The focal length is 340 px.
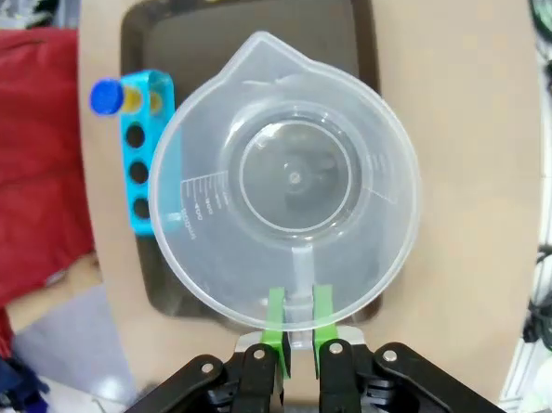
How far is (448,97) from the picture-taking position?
0.324 m

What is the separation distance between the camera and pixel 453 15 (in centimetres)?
30.1

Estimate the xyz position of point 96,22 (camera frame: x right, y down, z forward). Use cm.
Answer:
(-24.4, -25.4, 36.8)

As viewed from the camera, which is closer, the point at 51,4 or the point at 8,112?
the point at 8,112

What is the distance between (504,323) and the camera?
1.179ft

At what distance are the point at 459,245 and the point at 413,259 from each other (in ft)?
0.195

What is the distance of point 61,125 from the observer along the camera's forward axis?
0.413 meters

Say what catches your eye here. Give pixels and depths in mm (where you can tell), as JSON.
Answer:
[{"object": "beaker", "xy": [293, 175]}, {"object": "tray", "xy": [335, 28], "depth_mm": 326}]

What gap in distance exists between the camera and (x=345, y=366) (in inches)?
3.70

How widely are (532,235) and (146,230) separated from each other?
46.4 cm

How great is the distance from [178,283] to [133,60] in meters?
0.289

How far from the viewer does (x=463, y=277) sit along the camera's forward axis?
1.176 feet

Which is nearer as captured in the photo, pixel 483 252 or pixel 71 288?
pixel 483 252

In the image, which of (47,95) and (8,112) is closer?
(8,112)

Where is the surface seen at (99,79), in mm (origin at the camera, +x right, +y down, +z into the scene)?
(-231, -170, 383)

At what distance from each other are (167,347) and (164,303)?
9.2cm

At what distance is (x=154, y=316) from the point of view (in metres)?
0.442

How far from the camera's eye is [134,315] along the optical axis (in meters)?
0.448
